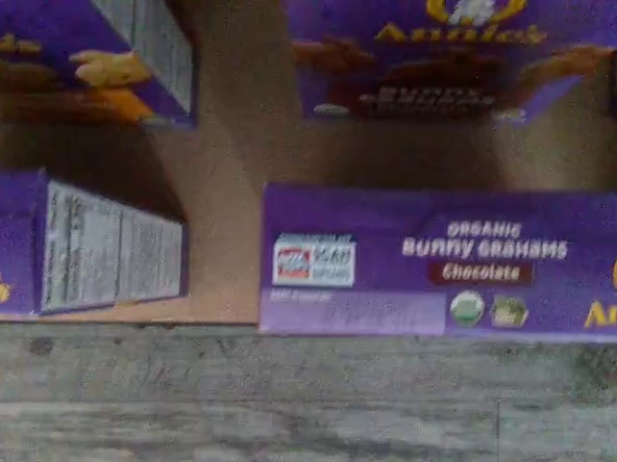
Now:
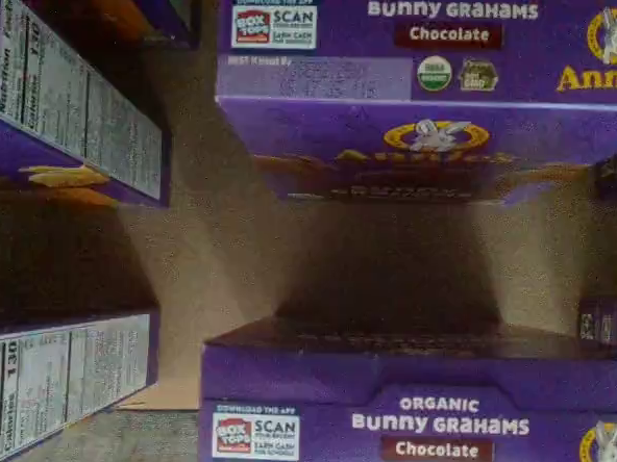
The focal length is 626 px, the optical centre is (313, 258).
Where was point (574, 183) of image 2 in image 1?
[590, 100]
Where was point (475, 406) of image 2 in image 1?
[517, 231]
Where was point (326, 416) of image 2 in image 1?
[380, 243]
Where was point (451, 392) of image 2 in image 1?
[496, 219]
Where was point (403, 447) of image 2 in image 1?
[450, 271]
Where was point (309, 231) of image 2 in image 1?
[332, 149]
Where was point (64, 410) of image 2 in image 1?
[116, 285]
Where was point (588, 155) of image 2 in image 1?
[613, 33]
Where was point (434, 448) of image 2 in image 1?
[478, 272]
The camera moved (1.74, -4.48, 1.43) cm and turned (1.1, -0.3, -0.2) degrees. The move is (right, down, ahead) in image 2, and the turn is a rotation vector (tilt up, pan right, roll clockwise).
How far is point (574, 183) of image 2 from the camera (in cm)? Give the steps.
Same point in image 1: (590, 100)
Lens distortion: small
Without the rotation = (590, 100) rotated by (-1.1, 0.3, 0.2) degrees = (593, 113)
Shift in y = 113 - 183 = -70 px
Pixels from centre = 113 - 258 = -145 px
Depth = (focal length * move down - pixels from centre * move ahead) / shift = (626 * (-4.48) - (-145) * 1.43) / (-70) = (-2804.48 - (-207.35)) / (-70) = -2597.13 / (-70) = 37.1 cm
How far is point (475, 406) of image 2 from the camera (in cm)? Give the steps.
Same point in image 1: (517, 231)
Lens distortion: small
Without the rotation = (517, 231) rotated by (-1.1, 0.3, 0.2) degrees = (521, 244)
Shift in y = 244 - 406 = -162 px
Pixels from centre = 244 - 258 = -14 px
Depth = (focal length * move down - pixels from centre * move ahead) / shift = (626 * (-4.48) - (-14) * 1.43) / (-162) = (-2804.48 - (-20.02)) / (-162) = -2784.46 / (-162) = 17.2 cm
